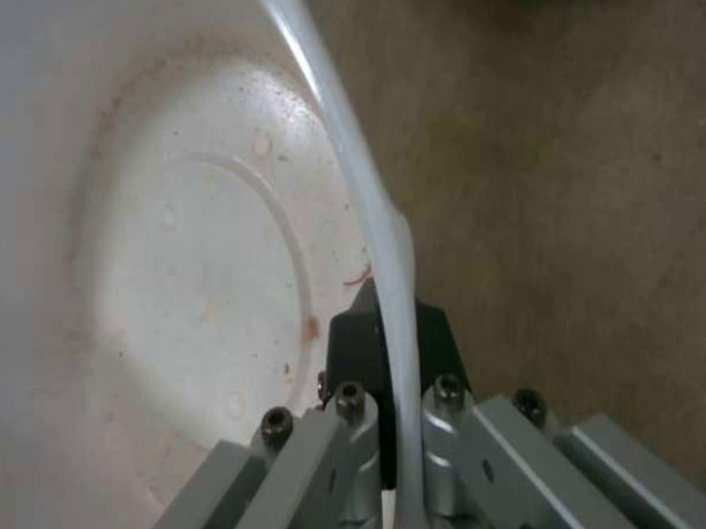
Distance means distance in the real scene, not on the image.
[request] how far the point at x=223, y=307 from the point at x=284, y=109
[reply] approx 8.3 centimetres
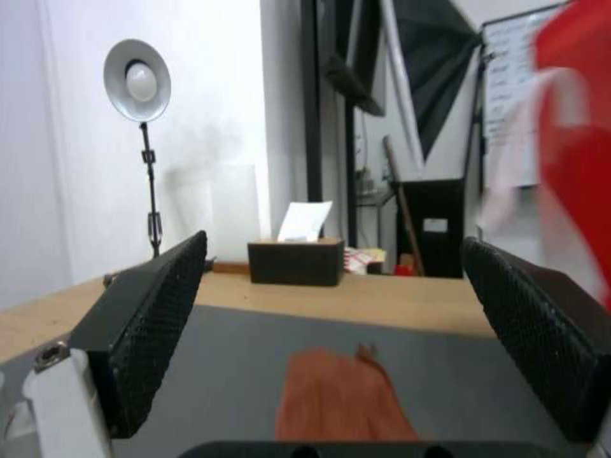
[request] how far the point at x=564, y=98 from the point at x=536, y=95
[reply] approx 2.0 centimetres
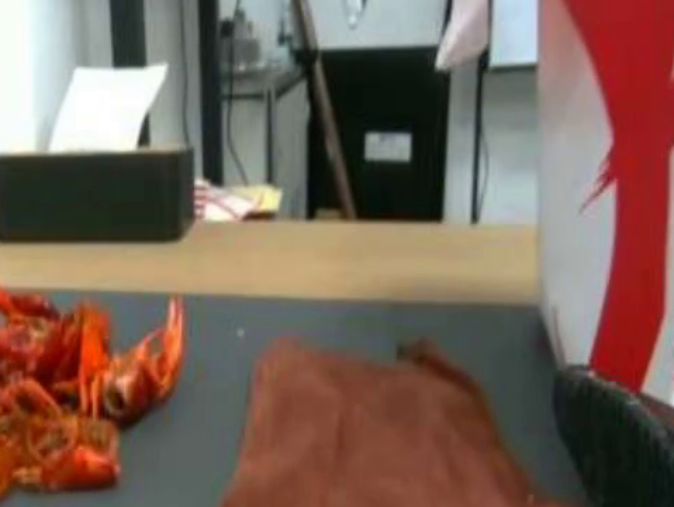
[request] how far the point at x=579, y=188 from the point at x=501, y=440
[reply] approx 10.9 centimetres
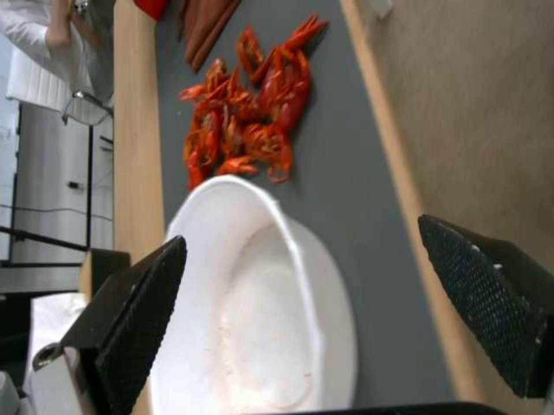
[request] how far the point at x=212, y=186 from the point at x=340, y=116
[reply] approx 14.6 centimetres
